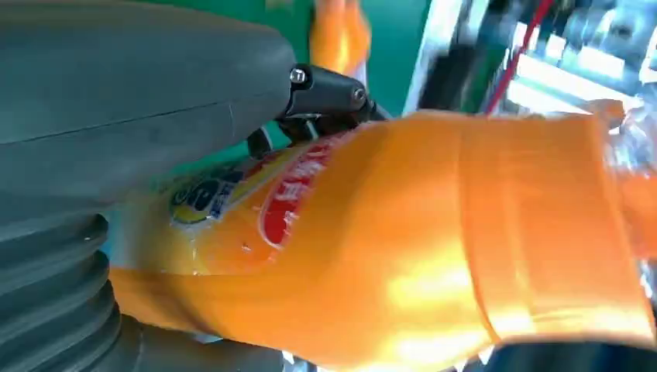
<question>depth from camera for the surface at (311, 58)
Answer in cm.</question>
<answer>43.8</answer>
